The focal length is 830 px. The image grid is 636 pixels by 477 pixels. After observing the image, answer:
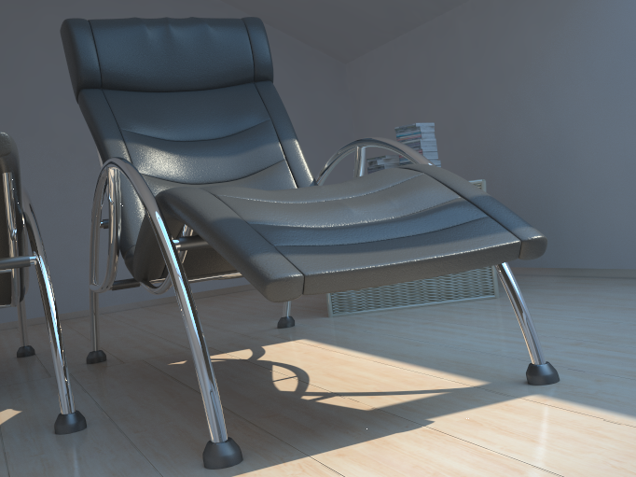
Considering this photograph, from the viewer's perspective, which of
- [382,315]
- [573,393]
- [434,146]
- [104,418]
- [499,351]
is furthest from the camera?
[434,146]

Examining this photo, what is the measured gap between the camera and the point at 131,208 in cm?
260

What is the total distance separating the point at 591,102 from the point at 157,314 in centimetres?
265

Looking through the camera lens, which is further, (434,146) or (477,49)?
(477,49)

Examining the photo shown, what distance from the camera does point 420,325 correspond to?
3013 mm

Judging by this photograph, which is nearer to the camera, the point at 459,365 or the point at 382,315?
the point at 459,365

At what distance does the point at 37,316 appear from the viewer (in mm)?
5147

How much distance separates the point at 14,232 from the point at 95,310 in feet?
2.76

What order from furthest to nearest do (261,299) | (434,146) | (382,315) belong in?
(261,299)
(434,146)
(382,315)

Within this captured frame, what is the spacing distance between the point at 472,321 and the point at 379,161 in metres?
1.15

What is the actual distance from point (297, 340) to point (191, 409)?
38.2 inches

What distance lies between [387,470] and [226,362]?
56.1 inches

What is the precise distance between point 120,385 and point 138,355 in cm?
61

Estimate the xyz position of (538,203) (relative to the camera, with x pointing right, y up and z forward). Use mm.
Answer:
(1112, 179, 4102)

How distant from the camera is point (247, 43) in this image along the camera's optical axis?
3.16 metres

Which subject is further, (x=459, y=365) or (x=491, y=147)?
(x=491, y=147)

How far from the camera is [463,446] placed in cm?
148

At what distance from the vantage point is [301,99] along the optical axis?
5.82 meters

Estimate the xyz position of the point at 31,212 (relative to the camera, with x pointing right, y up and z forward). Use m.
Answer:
(-0.81, 0.07, 2.42)

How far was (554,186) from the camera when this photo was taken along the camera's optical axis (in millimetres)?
3972

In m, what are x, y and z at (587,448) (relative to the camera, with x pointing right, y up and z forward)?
(0.45, -0.35, 1.37)

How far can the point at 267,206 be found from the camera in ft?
5.87

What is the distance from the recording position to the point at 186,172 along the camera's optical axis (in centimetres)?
280
